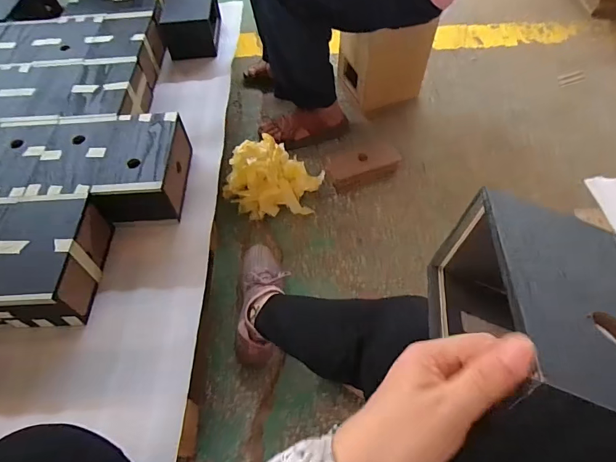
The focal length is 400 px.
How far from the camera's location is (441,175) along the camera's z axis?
3.592ft

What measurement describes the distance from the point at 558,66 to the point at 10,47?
1694 millimetres

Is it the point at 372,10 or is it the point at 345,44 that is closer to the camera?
the point at 372,10

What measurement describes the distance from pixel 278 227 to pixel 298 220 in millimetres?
53

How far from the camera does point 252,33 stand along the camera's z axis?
1.41 meters

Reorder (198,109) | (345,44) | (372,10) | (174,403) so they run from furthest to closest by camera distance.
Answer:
(345,44)
(198,109)
(372,10)
(174,403)

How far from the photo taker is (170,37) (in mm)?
1178

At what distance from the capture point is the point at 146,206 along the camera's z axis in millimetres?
805

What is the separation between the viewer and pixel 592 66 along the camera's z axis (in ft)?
4.60

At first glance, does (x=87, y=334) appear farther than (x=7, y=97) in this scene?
No

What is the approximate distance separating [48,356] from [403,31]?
1.13 metres

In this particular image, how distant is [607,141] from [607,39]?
577 millimetres

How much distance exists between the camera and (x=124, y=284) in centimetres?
77.2

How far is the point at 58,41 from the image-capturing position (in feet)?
3.46

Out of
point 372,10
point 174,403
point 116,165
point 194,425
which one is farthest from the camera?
point 372,10

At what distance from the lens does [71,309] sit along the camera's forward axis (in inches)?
26.85

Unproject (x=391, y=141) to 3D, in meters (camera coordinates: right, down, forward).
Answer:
(0.238, -0.254, 1.151)

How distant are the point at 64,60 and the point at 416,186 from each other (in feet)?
3.16

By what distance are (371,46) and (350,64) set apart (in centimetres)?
11.7

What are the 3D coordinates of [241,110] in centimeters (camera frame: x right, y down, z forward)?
(-20.9, -38.0, 126.4)

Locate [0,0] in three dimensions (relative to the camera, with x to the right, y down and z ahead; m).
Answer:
(-0.966, -0.726, 1.243)

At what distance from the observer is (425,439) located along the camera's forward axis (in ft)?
0.68

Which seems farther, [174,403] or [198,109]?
[198,109]
